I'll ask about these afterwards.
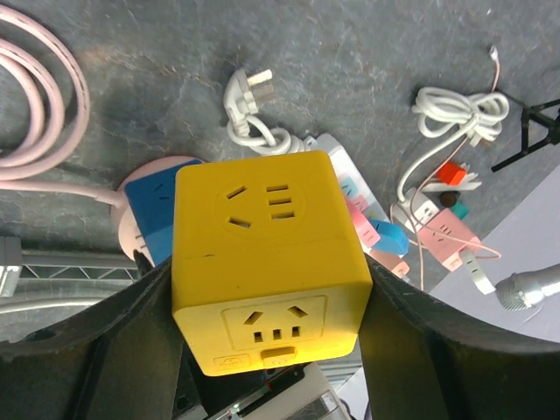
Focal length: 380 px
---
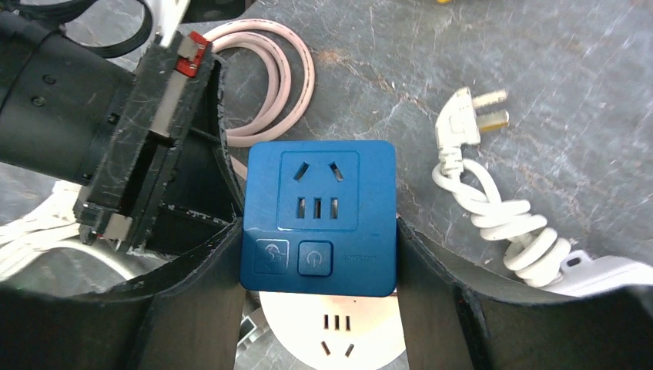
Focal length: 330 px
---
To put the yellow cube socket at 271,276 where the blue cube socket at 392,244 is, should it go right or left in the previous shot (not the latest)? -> Right
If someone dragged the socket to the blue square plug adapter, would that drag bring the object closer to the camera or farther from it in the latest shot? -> Closer
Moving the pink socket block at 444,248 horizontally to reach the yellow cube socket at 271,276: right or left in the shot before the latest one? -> Left
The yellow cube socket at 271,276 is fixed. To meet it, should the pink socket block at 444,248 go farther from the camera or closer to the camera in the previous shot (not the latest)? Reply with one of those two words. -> Closer
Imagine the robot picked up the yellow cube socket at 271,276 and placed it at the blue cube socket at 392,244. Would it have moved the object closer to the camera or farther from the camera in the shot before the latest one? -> Farther
